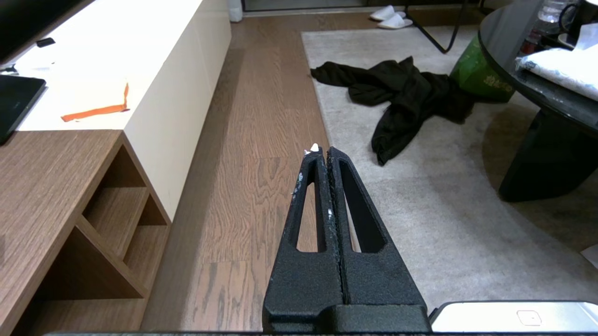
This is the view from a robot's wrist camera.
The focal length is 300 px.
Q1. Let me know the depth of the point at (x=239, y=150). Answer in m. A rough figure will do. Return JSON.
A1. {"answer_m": 1.08}

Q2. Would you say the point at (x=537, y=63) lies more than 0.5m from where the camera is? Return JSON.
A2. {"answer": true}

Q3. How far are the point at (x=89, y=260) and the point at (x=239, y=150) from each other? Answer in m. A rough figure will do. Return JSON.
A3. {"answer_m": 0.65}

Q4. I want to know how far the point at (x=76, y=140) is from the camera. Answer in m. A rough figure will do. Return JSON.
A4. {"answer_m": 0.49}

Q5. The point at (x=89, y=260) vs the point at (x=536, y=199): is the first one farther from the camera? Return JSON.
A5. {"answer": false}

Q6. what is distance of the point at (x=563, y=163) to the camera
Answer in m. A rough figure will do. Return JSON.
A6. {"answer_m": 0.81}

